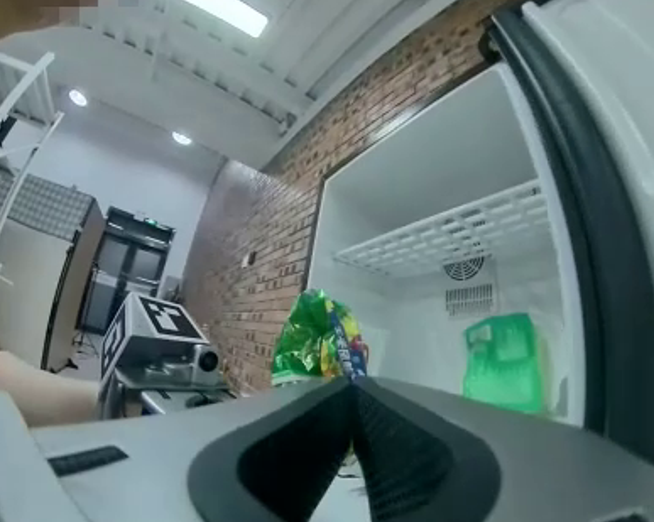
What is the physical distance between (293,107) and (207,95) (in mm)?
853

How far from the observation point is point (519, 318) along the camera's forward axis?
278 millimetres

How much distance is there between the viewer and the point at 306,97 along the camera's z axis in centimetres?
200.2

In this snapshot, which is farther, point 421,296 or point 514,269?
point 421,296

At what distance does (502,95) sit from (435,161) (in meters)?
0.14

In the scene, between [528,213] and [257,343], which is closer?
[528,213]

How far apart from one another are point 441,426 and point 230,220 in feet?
10.09

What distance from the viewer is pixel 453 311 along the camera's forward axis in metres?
0.40

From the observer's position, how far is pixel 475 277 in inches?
14.90

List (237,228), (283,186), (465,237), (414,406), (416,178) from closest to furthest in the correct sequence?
(414,406) < (465,237) < (416,178) < (283,186) < (237,228)

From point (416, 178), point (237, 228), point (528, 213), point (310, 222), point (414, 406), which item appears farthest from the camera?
point (237, 228)

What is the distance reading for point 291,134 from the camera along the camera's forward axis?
204.9cm

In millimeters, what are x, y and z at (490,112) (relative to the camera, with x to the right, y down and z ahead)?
(210, -194, 260)

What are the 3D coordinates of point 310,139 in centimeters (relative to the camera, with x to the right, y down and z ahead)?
(-13.1, -84.8, 167.6)

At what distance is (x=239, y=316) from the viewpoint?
1.76 metres

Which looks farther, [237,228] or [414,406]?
[237,228]

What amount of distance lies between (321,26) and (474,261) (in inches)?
77.50

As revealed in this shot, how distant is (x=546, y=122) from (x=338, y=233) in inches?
15.41

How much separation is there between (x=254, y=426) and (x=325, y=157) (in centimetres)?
145.8

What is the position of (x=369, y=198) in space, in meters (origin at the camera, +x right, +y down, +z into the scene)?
(0.083, -0.125, 0.492)

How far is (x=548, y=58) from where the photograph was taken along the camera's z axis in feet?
0.36

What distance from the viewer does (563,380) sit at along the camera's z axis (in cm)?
19.6

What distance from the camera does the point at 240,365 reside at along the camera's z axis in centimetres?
151.4
